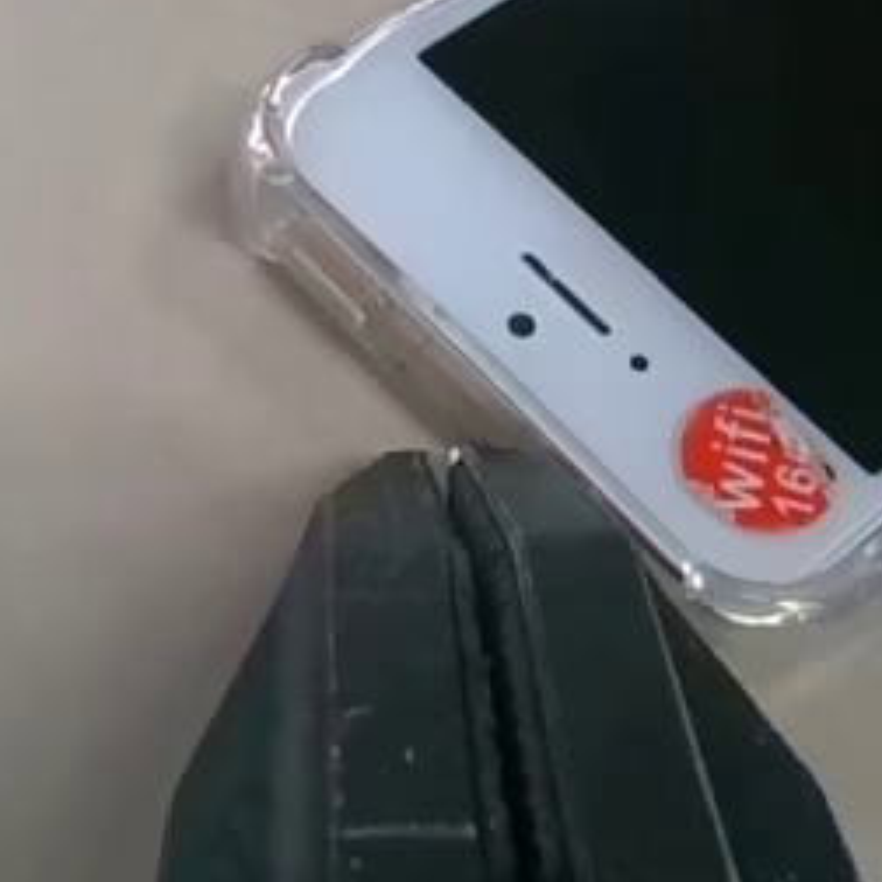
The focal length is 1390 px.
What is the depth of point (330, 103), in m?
0.110
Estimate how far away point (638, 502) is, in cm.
9.9
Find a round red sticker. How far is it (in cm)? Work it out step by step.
Position in the image: (747, 463)
Opposite edges: (702, 405), (796, 527)
Apparent size = √((796 - 702)² + (527 - 405)²) = 154 px
Physical size ≈ 1.1 cm
Distance from the camera = focal length · physical size / apparent size = 1390 · 1.1 / 154 = 9.9 cm
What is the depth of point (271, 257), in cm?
11.1
